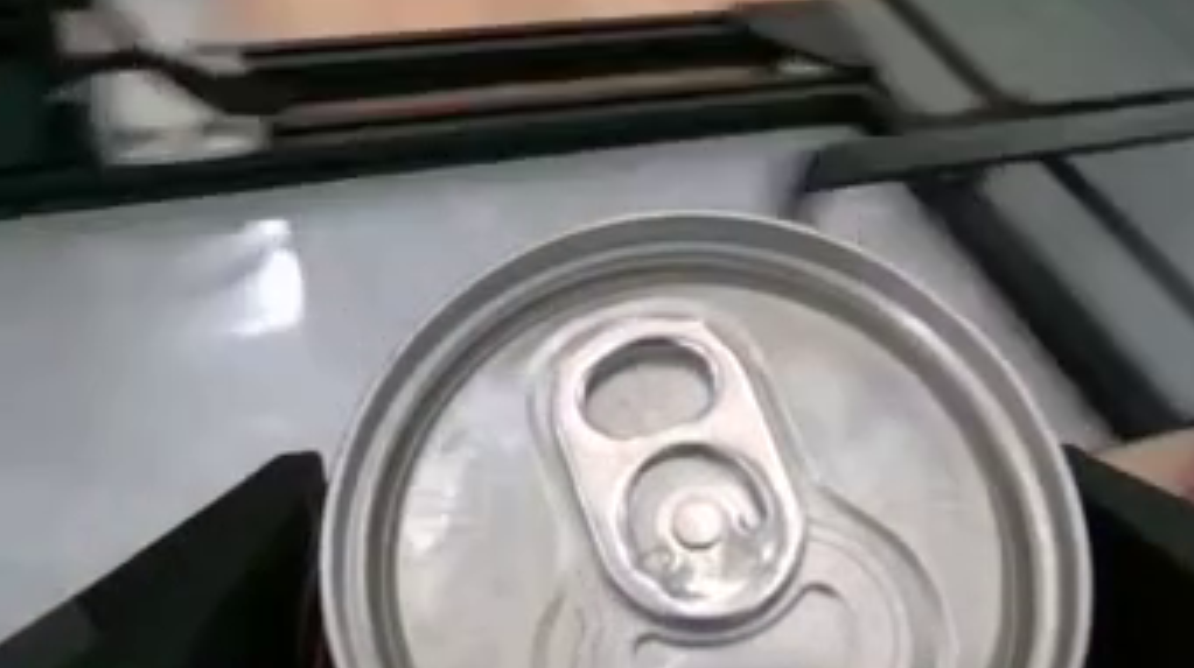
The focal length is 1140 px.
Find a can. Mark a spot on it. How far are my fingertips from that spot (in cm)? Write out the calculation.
Where the fingertips would meet: at (685, 522), depth ≈ 10.9 cm
Can: at (702, 578), depth ≈ 8.3 cm
Forward = object depth − fingertip depth = 8.3 − 10.9 = -2.6 cm
Right of the fingertips ≈ -0.1 cm
Down from the fingertips ≈ 0.0 cm
Total distance = √(forward² + right² + down²) = √((-2.6)² + (-0.1)² + 0.0²) = 2.6 cm
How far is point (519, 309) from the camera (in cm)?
9.2
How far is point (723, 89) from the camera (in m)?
0.521
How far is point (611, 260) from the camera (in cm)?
9.5
